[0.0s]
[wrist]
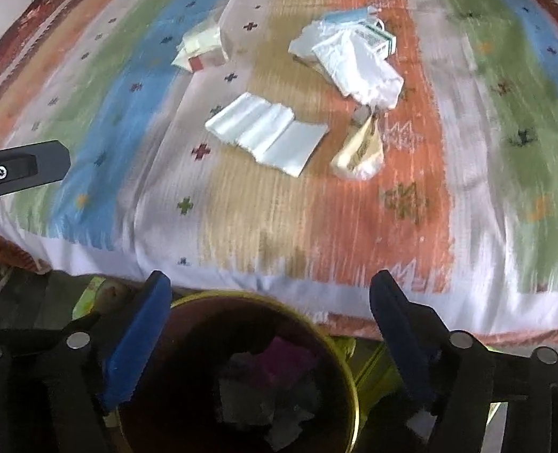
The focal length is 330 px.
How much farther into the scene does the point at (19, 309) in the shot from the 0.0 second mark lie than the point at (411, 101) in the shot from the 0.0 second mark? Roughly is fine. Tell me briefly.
46 cm more distance.
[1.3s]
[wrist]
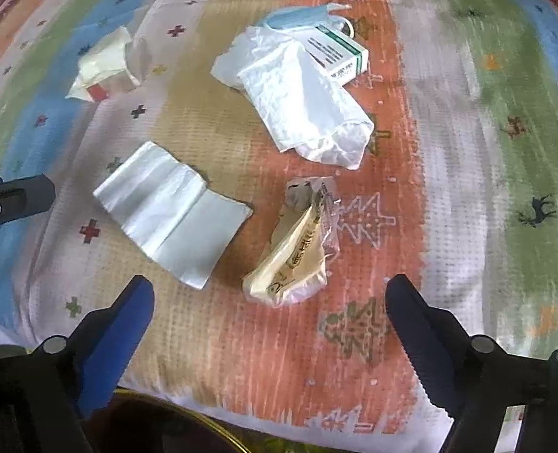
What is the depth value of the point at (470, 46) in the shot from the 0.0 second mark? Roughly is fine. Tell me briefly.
Estimated at 34 cm.
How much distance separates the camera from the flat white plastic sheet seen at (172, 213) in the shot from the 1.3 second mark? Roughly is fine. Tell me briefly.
21 cm, roughly.
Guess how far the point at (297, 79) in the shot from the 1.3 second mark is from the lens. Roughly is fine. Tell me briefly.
The depth is 22 cm.
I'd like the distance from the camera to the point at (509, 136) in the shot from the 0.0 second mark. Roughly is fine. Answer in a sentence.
The camera is 27 cm from the point at (509, 136) in the shot from the 0.0 second mark.
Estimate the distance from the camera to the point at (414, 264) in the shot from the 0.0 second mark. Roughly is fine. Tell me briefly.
It's 25 cm away.
